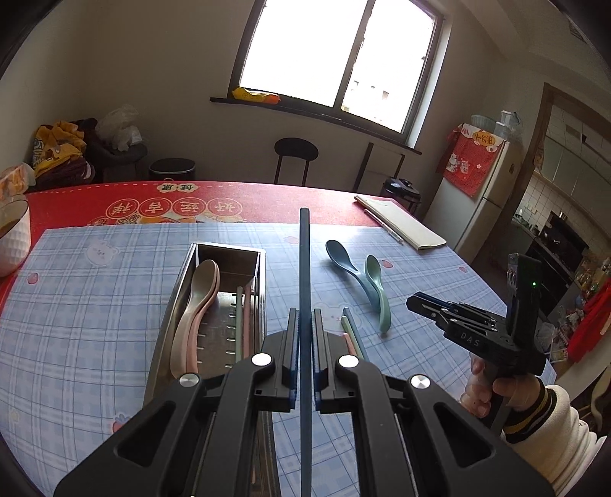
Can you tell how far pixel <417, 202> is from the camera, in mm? 1331 millimeters.
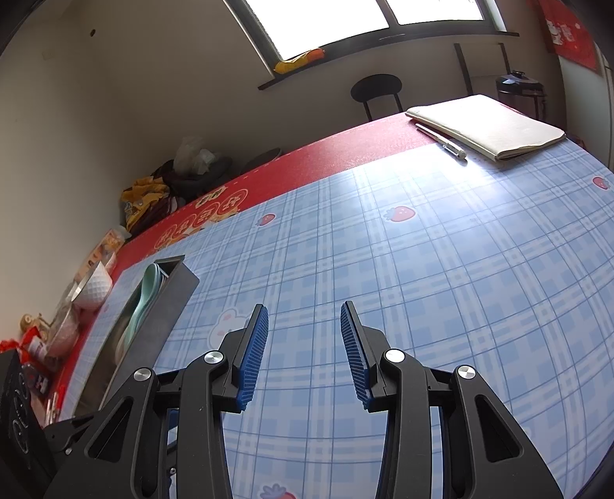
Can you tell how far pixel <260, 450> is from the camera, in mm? 114 millimeters.
